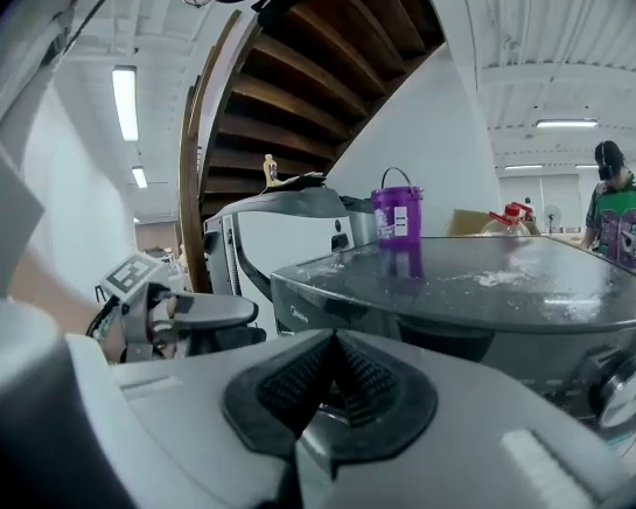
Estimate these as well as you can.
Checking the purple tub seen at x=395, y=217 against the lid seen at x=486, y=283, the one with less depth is the lid.
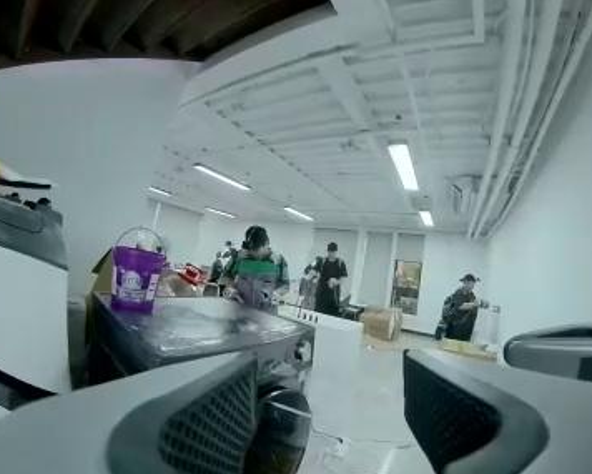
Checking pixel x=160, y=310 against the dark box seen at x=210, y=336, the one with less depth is the dark box seen at x=210, y=336.
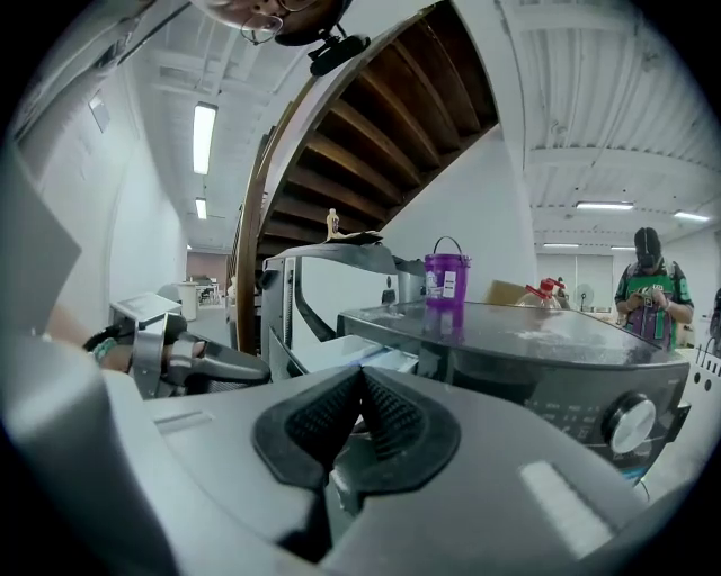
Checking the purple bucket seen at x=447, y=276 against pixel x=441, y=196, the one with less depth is the purple bucket seen at x=447, y=276.
